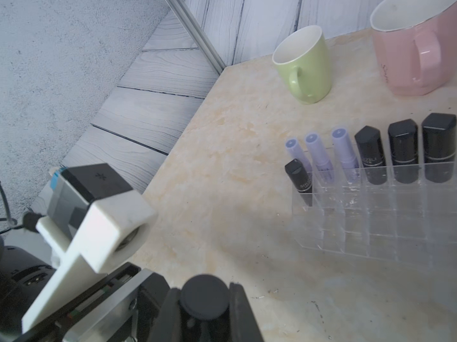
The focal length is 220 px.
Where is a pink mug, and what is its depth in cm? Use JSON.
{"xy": [417, 47], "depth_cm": 22.7}
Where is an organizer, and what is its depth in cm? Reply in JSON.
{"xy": [377, 227], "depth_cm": 24.4}
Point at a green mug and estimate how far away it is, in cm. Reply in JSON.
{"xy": [305, 64], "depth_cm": 34.5}
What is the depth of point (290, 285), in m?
0.271
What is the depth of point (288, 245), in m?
0.297
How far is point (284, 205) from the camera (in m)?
0.331
